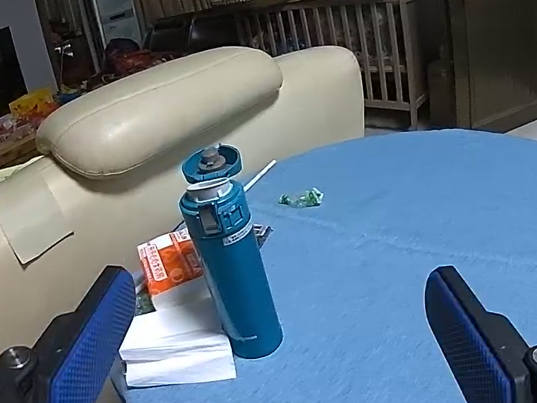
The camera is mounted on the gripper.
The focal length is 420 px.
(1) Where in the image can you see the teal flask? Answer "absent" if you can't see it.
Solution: (x=234, y=264)
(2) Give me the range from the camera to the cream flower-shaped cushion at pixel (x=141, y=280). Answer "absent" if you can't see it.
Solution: absent
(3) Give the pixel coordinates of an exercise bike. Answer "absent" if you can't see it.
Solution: absent
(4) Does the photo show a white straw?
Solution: Yes
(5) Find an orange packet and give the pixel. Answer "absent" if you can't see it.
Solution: (x=169, y=268)
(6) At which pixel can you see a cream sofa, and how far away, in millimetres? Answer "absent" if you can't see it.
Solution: (x=4, y=223), 548 mm
